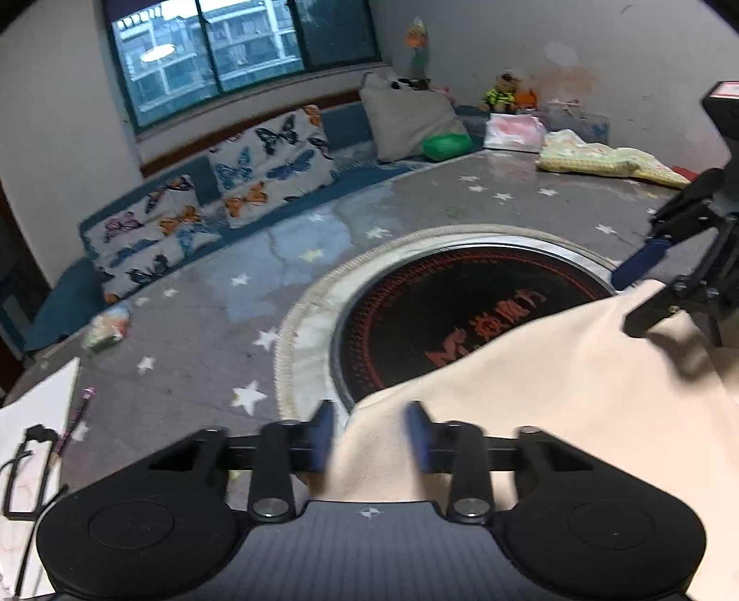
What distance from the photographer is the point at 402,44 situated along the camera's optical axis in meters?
2.072

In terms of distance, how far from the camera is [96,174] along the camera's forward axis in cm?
122.7

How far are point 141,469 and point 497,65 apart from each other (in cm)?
239.6

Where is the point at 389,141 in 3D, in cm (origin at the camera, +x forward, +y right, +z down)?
(173.8, 9.5, -102.5)

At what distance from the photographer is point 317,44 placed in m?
2.062

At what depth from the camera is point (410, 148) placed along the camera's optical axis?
1.756m

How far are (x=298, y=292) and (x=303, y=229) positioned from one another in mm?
146

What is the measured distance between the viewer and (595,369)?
173 millimetres

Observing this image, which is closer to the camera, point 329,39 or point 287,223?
point 287,223

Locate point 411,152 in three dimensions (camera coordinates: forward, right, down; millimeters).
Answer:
(1767, 221, -969)

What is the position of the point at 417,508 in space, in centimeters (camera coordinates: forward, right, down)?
(6.1, 0.9, 3.6)

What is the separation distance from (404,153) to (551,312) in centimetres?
179.6

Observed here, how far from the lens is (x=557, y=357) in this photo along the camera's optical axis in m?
0.181

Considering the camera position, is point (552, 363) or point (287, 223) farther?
point (287, 223)

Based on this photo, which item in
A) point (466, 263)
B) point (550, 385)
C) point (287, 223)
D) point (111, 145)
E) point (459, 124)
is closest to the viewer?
point (550, 385)

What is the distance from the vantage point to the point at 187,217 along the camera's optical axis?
140.6 cm

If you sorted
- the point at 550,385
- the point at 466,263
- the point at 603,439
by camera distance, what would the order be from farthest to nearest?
1. the point at 466,263
2. the point at 550,385
3. the point at 603,439

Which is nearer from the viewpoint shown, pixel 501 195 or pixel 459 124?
pixel 501 195

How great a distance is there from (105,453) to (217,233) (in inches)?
55.28

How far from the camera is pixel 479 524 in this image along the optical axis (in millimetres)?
54

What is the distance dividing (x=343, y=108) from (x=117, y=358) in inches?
73.67

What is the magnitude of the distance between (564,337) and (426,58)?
8.898 ft

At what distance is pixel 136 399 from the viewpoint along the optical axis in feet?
0.802
